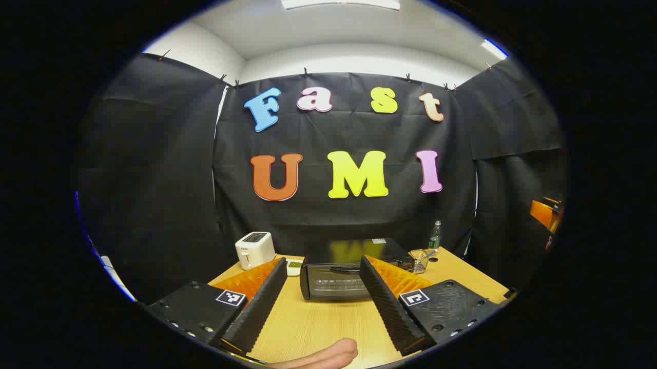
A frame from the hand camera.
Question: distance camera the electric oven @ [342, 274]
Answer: approximately 38.6 cm

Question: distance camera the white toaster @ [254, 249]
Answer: approximately 54.8 cm

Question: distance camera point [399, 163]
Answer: approximately 85.4 cm

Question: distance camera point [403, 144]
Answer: approximately 85.7 cm

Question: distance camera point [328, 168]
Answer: approximately 85.6 cm

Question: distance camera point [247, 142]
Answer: approximately 85.2 cm

